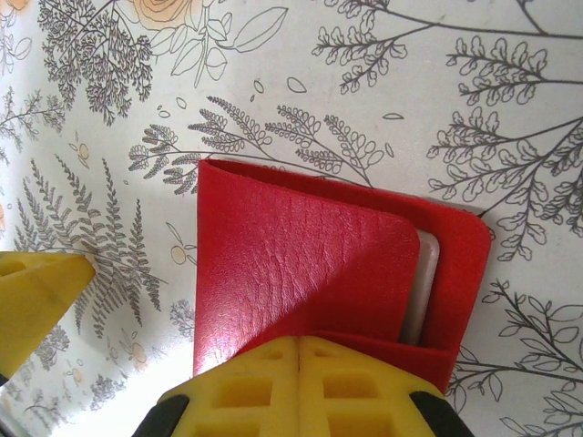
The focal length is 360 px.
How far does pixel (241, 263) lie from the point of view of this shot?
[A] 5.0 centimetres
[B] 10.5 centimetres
B
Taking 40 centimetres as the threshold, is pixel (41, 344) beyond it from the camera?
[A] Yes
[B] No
B
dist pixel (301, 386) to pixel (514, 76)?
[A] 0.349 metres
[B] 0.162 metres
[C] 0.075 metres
C
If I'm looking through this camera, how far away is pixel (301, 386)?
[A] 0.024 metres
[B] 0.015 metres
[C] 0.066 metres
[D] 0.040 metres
C
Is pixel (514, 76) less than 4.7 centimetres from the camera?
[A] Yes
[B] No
B
